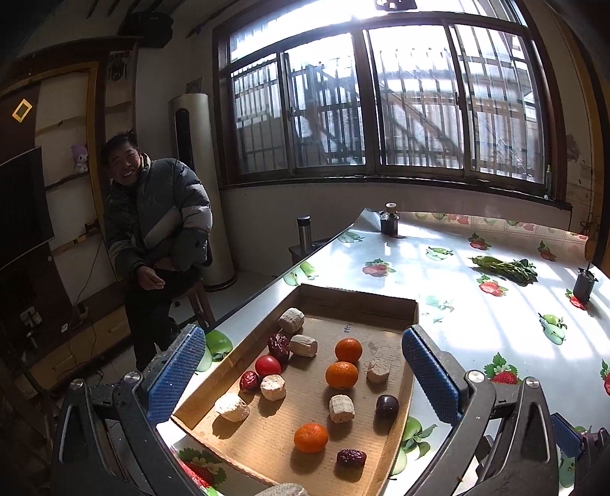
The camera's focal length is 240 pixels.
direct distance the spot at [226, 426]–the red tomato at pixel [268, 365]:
9.0 centimeters
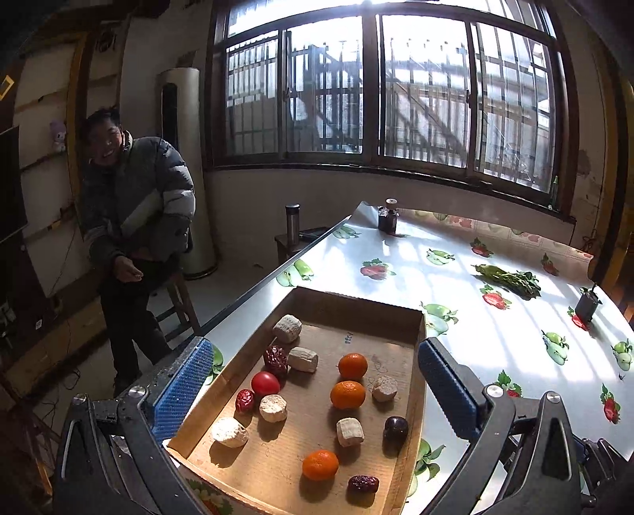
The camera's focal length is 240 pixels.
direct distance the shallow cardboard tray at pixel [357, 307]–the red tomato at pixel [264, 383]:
17.6 centimeters
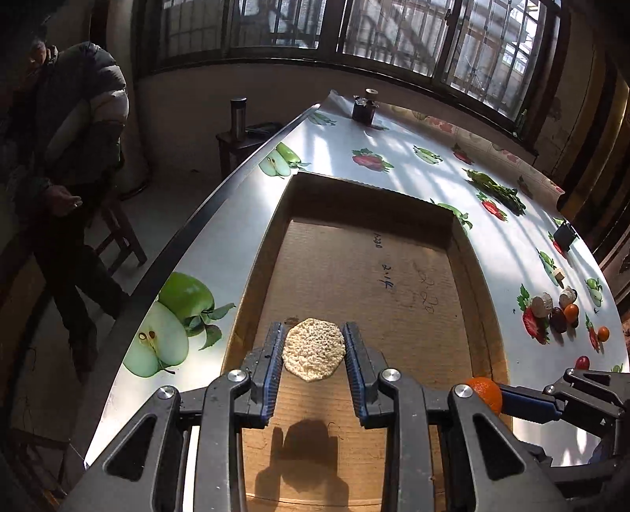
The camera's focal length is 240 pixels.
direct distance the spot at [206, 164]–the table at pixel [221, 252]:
162.1 centimeters
